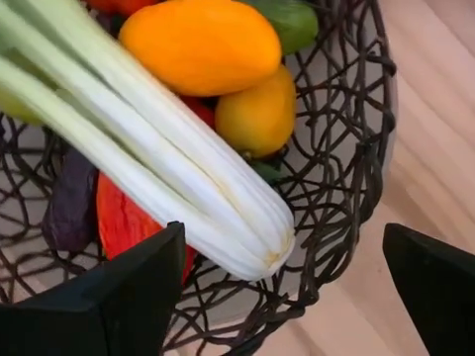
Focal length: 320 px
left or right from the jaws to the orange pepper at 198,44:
Left.
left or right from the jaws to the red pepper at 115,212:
Left.
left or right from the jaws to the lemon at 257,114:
Left.
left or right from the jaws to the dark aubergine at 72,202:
Left.
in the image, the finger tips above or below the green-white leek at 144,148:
Below.
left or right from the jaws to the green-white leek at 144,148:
Left.
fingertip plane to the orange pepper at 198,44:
9 centimeters.
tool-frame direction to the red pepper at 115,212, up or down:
Down.
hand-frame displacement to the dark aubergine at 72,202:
14 centimeters to the left; 3 centimeters down; 10 centimeters forward.
